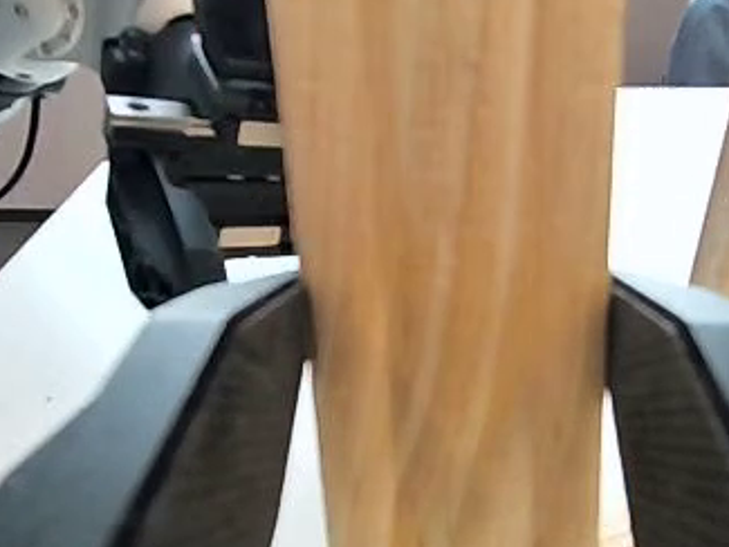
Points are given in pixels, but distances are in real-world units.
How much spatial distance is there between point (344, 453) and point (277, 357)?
2.3cm

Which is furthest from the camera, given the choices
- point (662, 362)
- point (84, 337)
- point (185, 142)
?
point (84, 337)

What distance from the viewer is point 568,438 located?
0.10 m

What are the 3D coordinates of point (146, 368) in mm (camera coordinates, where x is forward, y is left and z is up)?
(74, 23, -10)

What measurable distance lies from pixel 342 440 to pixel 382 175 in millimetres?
41

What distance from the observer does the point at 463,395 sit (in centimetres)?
9.5

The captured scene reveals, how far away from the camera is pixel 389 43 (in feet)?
0.28

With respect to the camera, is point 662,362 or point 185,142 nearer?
point 662,362

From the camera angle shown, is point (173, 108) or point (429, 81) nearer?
point (429, 81)

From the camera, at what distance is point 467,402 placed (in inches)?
3.76

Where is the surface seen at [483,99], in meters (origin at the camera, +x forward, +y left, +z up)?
(0.085, -0.015, 0.022)

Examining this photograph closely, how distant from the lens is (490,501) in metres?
0.10

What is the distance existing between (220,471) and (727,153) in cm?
19.2

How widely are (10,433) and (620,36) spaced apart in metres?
0.35

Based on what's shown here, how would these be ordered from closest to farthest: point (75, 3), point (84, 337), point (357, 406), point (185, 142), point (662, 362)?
point (662, 362)
point (357, 406)
point (185, 142)
point (75, 3)
point (84, 337)

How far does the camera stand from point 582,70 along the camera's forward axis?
85 millimetres

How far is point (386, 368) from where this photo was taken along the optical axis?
97 millimetres

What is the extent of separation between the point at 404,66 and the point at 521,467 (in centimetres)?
5.9

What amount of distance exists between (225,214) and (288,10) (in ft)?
0.49

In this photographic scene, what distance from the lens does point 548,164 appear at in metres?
0.09

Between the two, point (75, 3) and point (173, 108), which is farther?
point (75, 3)

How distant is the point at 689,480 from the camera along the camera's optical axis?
67 millimetres

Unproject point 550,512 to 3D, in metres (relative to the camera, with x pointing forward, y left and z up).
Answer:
(0.100, -0.028, -0.036)
